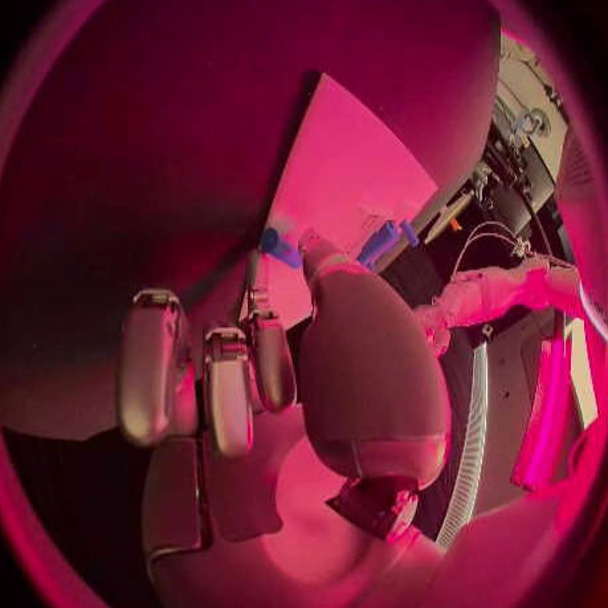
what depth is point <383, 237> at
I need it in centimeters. About 19.6cm from the camera.
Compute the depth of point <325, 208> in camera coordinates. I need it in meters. I'd estimate 0.137m.
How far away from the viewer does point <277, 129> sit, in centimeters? Maybe 6.6cm.
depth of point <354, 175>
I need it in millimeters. I'd say 123mm.
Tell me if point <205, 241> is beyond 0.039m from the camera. yes
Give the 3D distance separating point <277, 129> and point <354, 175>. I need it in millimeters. My estimate is 79mm.
